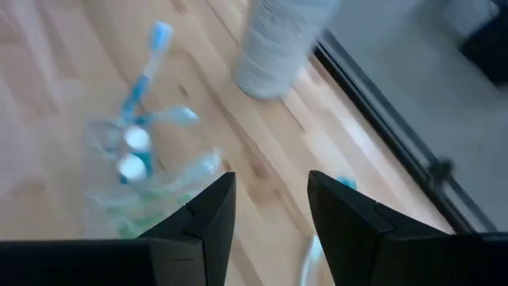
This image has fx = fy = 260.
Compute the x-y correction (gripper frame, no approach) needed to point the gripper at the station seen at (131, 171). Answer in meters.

left 0.130 m, then down 0.062 m

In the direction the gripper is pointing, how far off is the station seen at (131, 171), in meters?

roughly 0.132 m

